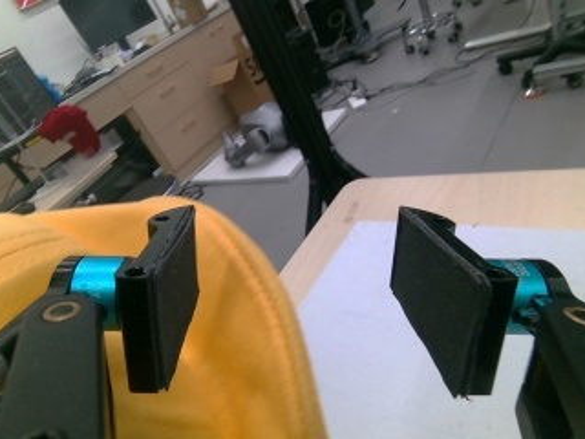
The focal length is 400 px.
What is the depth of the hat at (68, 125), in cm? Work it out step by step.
Real size ~ 20.5 cm
Endpoints: (44, 116), (98, 138)
Size in pixels = sqrt((98 - 44)**2 + (138 - 116)**2) = 58 px
Distance from the camera = focal length * real size / size in pixels = 400 * 20.5 / 58 = 141.4 cm
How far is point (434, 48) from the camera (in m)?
2.717
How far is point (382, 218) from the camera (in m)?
0.473
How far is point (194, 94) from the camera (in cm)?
286.0
